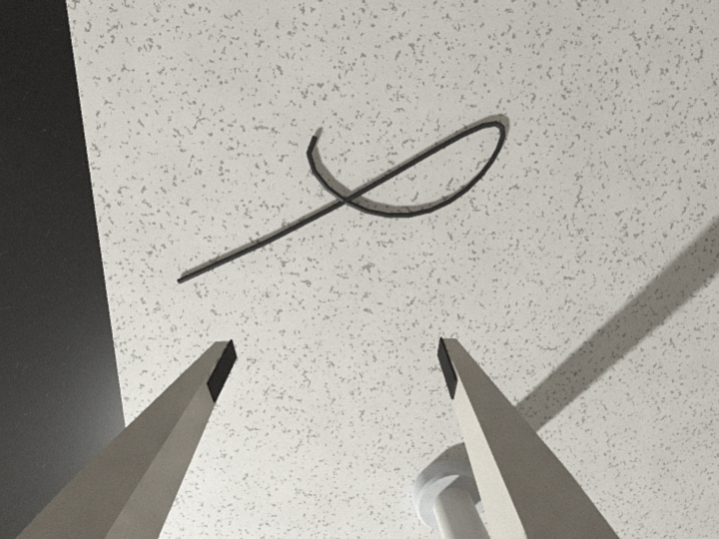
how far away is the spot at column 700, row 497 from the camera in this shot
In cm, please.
43.0 cm

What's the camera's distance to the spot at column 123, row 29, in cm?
24.9 cm

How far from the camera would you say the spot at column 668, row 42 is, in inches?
11.6 in

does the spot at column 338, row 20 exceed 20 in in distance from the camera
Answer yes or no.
no

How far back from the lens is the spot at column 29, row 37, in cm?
78.8 cm

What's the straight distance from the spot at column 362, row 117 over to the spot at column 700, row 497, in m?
0.697 m

